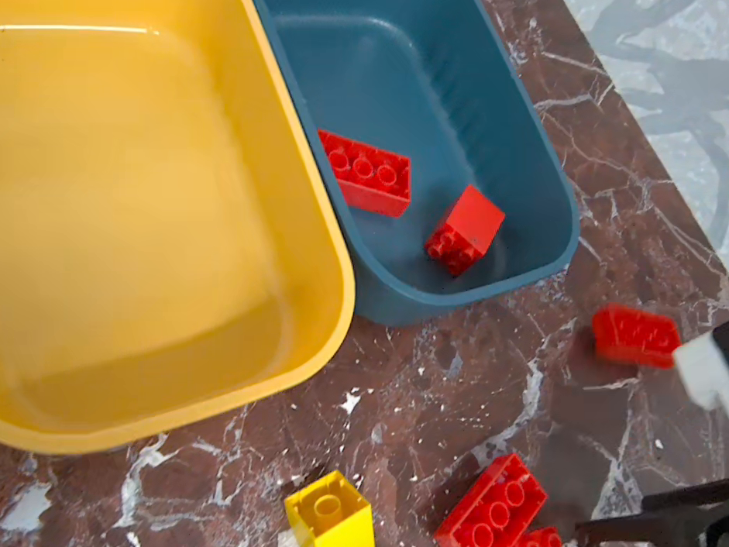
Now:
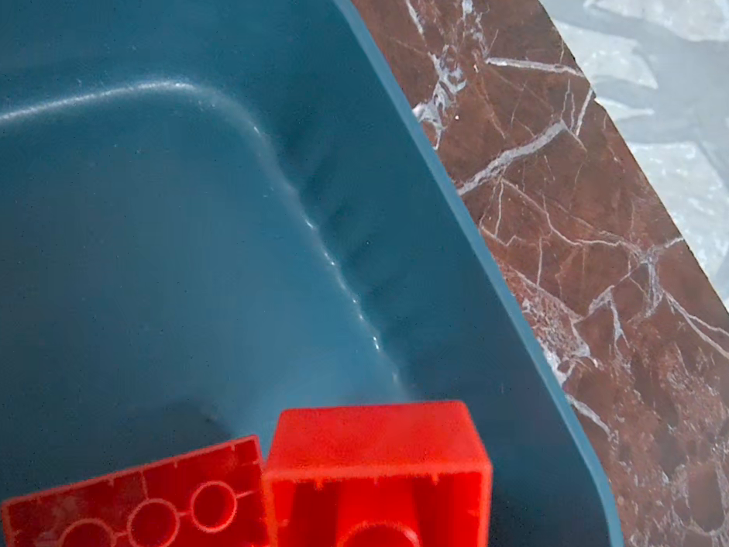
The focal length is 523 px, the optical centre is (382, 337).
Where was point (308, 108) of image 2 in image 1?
[442, 34]
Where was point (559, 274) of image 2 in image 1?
[576, 170]
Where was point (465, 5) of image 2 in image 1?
[532, 23]
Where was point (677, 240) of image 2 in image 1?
[667, 181]
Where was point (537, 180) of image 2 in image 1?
[567, 119]
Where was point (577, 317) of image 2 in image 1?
[586, 195]
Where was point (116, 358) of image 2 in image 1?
[344, 122]
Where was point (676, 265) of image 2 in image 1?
[666, 195]
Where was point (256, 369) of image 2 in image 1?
[403, 148]
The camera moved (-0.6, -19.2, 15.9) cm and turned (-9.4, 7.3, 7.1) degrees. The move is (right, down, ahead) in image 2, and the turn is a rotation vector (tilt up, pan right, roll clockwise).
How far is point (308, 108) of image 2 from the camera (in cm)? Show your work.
In image 1: (442, 34)
Lens distortion: small, but non-square pixels can throw off triangulation
Depth: about 18.5 cm
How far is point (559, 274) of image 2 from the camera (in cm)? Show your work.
In image 1: (576, 170)
Lens distortion: small, but non-square pixels can throw off triangulation
Depth: about 27.8 cm
